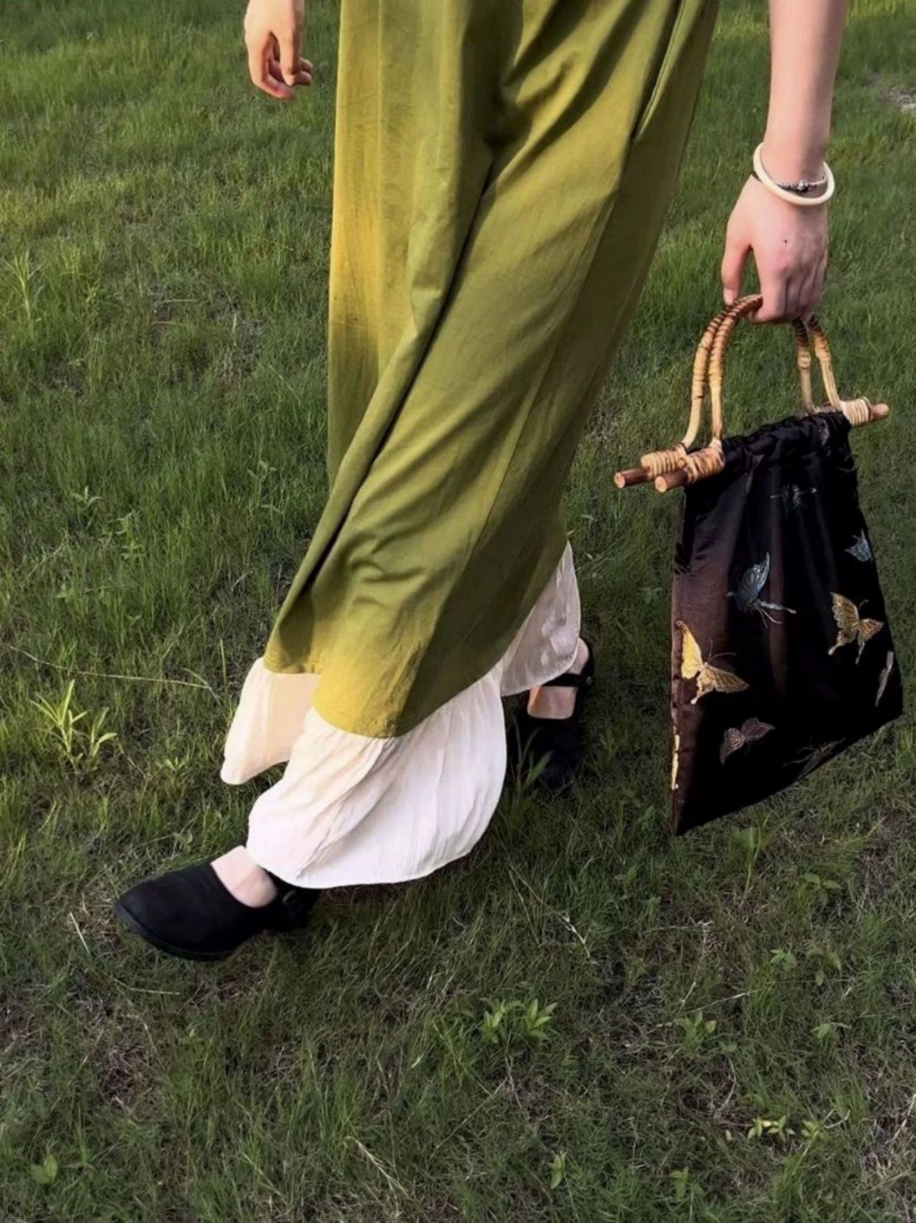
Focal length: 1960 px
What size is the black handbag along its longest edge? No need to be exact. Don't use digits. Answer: Forty-two centimetres.
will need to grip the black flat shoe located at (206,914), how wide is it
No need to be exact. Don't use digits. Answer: Eight centimetres.
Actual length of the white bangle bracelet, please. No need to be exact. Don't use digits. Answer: Six centimetres.
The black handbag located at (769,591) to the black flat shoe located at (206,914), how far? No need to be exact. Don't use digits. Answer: Fifty-seven centimetres.
